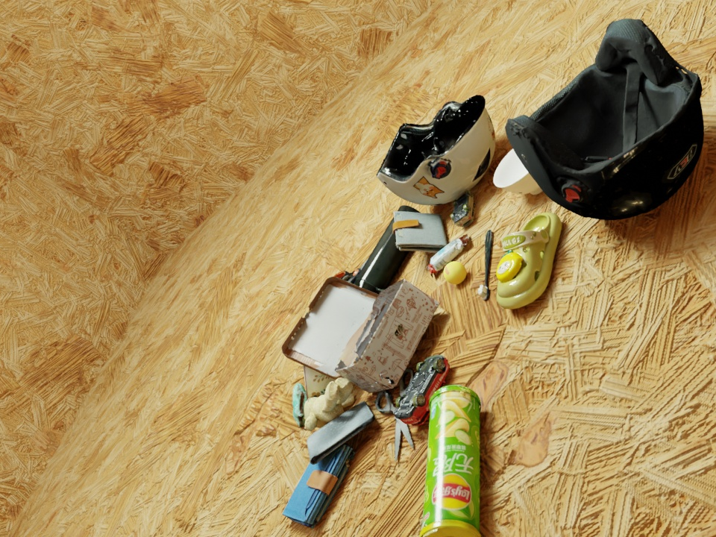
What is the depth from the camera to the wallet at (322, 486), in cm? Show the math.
Edges: (343, 444), (300, 523)
Actual size across the view ≈ 14.5 cm
Size in pixels = √((343 - 300)² + (523 - 444)²) = 90 px
Focal length ≈ 680 px
Distance from the camera = focal length · actual size / size in pixels = 680 · 14.5 / 90 = 109.6 cm
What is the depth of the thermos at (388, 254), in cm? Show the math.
Edges: (417, 210), (364, 289)
Actual size across the view ≈ 19.6 cm
Size in pixels = √((417 - 364)² + (289 - 210)²) = 95 px
Distance from the camera = focal length · actual size / size in pixels = 680 · 19.6 / 95 = 140.3 cm
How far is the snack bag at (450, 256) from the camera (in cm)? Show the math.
Edges: (428, 271), (467, 235)
Actual size across the view ≈ 9.8 cm
Size in pixels = √((467 - 428)² + (271 - 235)²) = 53 px
Distance from the camera = focal length · actual size / size in pixels = 680 · 9.8 / 53 = 125.7 cm
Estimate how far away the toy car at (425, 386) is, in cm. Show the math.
Edges: (439, 355), (405, 423)
Actual size across the view ≈ 11.6 cm
Size in pixels = √((439 - 405)² + (423 - 355)²) = 76 px
Distance from the camera = focal length · actual size / size in pixels = 680 · 11.6 / 76 = 103.8 cm
